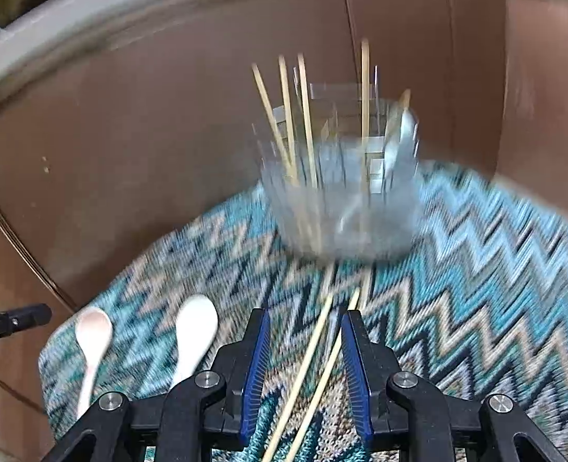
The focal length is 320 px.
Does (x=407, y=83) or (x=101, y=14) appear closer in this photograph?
(x=101, y=14)

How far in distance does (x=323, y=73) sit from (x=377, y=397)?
0.467 meters

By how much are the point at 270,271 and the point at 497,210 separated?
27.6 centimetres

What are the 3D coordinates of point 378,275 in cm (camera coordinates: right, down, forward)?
(9.1, 4.4, 30.1)

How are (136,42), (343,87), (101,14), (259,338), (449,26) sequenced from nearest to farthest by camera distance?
(259,338) → (101,14) → (136,42) → (343,87) → (449,26)

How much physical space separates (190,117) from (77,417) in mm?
373

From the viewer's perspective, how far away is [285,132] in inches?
11.24

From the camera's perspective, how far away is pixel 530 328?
0.209 metres

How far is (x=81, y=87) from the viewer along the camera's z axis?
0.940 ft

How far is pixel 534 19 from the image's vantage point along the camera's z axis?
513mm

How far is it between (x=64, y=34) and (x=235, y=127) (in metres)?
0.263

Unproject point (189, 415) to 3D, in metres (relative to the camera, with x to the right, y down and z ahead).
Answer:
(-0.023, 0.043, 0.064)

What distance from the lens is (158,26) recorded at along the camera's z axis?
298mm

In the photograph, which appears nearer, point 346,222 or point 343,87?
point 346,222

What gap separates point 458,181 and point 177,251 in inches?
14.79

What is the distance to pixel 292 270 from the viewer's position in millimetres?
332

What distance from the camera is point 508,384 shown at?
0.599 ft

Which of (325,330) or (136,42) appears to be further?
(136,42)

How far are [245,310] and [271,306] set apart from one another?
0.026 m

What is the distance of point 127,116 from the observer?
33.6cm

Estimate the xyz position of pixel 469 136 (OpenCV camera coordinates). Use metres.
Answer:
(0.499, -0.260, 0.742)

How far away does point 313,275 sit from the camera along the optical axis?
32.0 cm

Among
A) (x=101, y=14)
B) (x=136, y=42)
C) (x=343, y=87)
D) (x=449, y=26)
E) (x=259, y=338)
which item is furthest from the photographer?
(x=449, y=26)
